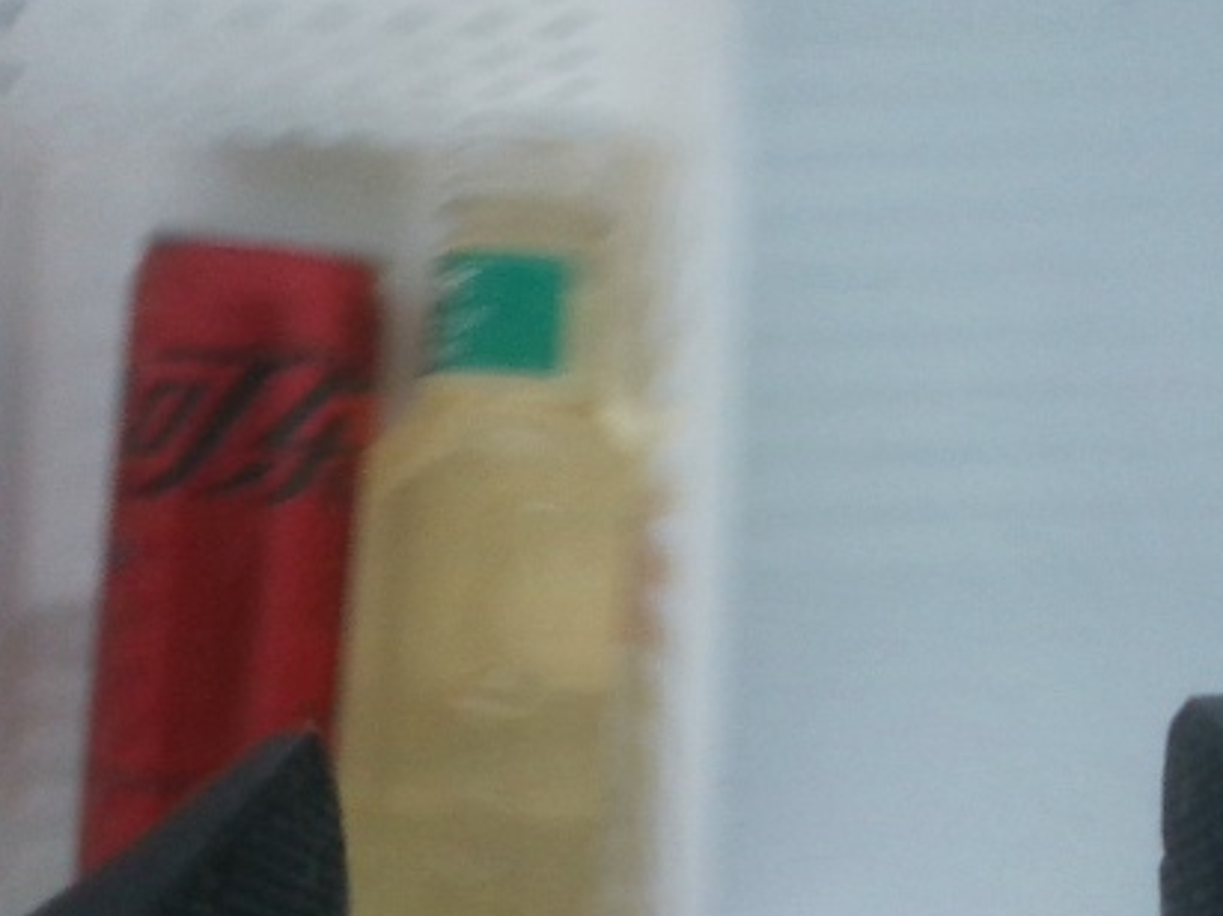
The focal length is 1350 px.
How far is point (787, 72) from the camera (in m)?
0.37
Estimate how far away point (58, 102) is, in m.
0.31
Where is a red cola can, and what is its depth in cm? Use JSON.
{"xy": [230, 545], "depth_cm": 29.0}
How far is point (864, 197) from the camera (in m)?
0.37
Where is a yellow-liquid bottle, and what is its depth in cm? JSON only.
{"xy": [507, 623], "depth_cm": 30.1}
